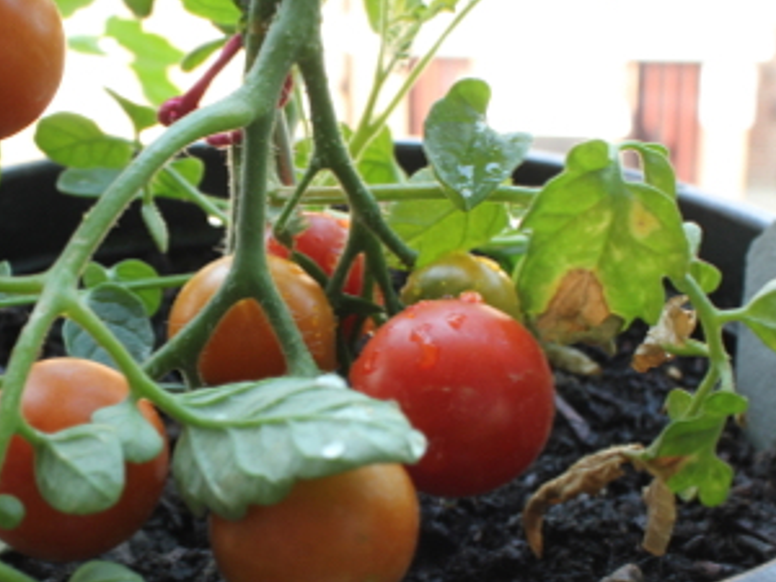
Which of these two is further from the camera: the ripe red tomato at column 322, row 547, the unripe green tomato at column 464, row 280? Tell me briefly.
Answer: Looks like the unripe green tomato.
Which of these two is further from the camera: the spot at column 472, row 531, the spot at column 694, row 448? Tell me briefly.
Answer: Looks like the spot at column 472, row 531.
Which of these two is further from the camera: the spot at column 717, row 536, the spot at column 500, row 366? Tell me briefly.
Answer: Looks like the spot at column 717, row 536.
